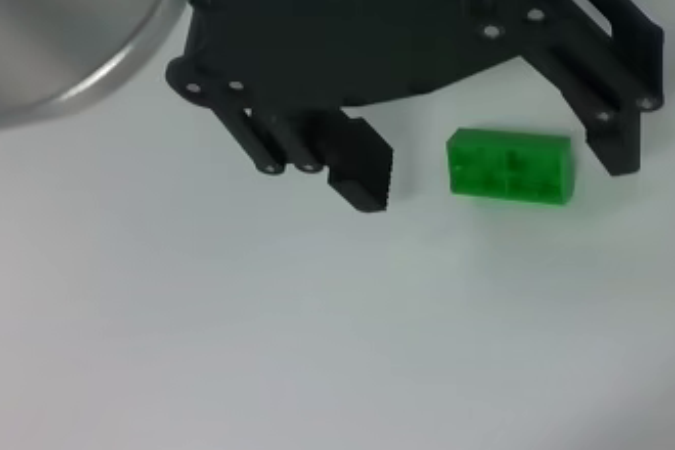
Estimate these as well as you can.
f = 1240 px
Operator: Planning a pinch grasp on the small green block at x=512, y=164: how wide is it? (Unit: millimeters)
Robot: Just about 18 mm.
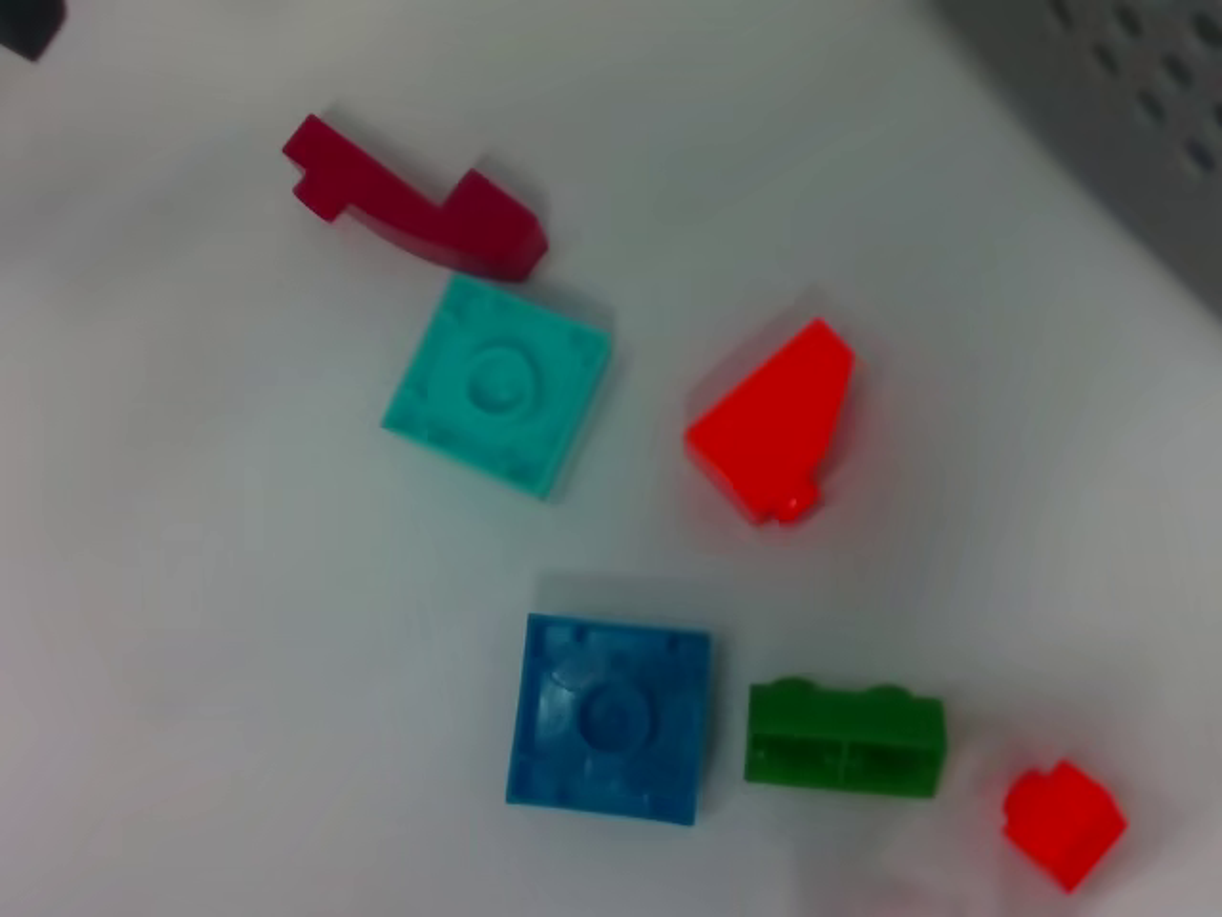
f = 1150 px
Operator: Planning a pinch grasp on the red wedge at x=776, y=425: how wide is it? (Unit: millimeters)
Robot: Just about 20 mm.
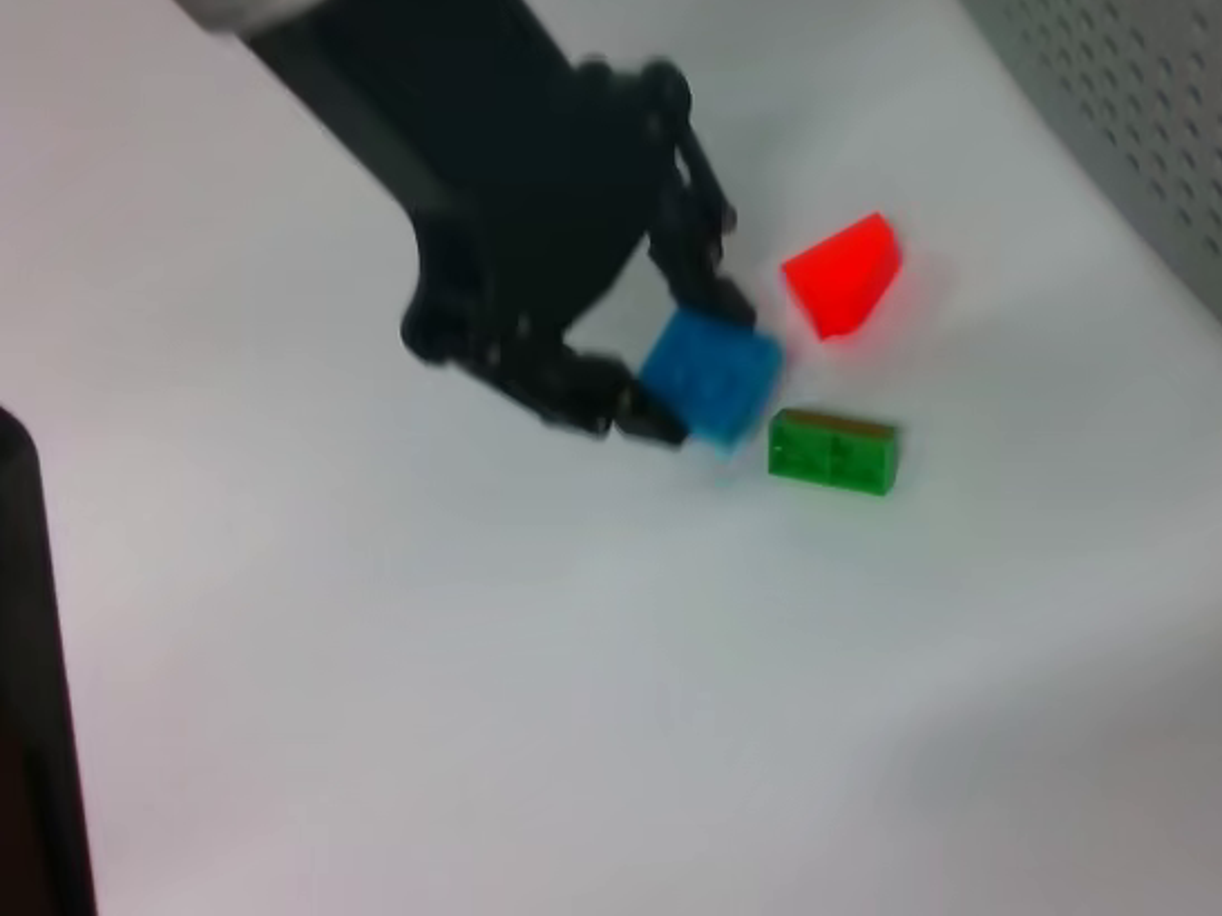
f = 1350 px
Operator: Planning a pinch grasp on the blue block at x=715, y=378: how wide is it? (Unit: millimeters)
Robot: Just about 33 mm.
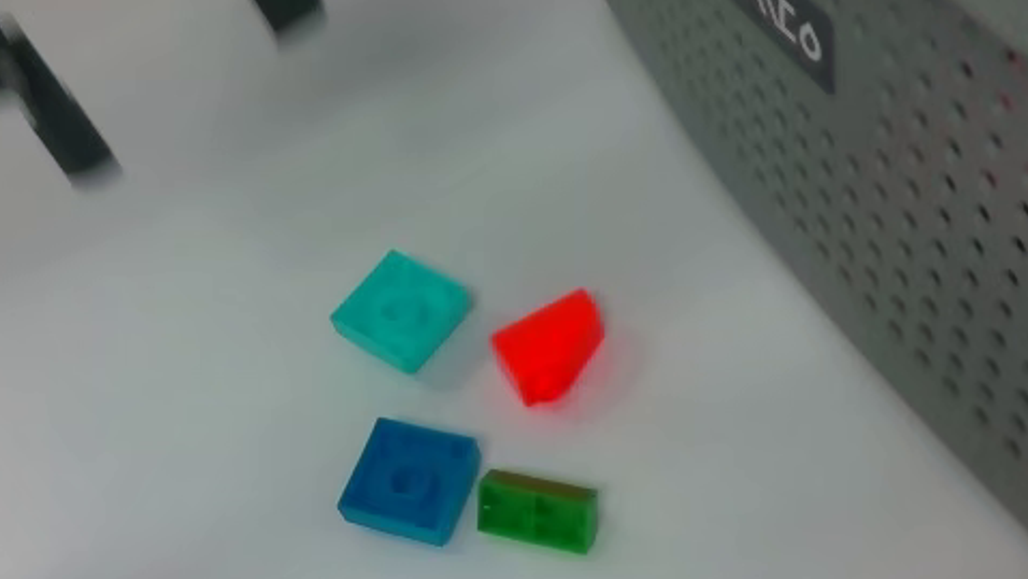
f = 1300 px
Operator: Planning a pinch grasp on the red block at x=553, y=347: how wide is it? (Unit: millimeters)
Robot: Just about 23 mm.
